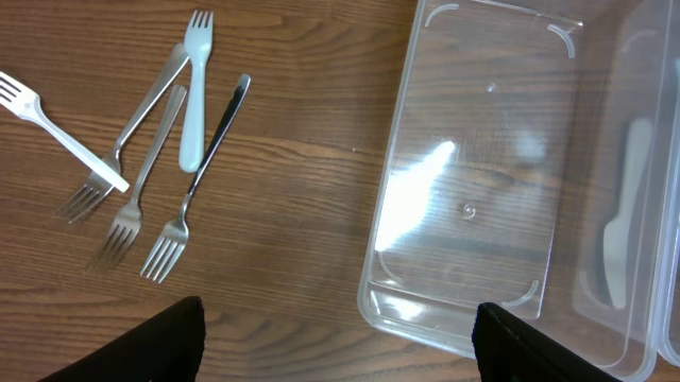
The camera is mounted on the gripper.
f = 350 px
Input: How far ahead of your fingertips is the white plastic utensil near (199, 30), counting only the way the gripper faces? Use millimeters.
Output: That'd be 286 millimeters.
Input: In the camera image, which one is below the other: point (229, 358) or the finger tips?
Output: Point (229, 358) appears below the finger tips in the camera image.
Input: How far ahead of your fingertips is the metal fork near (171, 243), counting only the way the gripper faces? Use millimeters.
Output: That'd be 184 millimeters.
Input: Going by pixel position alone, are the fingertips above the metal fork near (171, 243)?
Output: No.
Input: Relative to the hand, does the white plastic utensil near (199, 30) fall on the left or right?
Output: Hmm, left.
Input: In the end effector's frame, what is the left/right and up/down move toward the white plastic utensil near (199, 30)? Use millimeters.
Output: Move the gripper 134 millimeters to the left and 67 millimeters up.
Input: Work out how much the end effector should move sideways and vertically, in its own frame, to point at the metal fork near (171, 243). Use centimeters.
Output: To line the gripper up with the metal fork near (171, 243) in its own frame, it should move 15.1 centimeters to the left and 10.4 centimeters down.
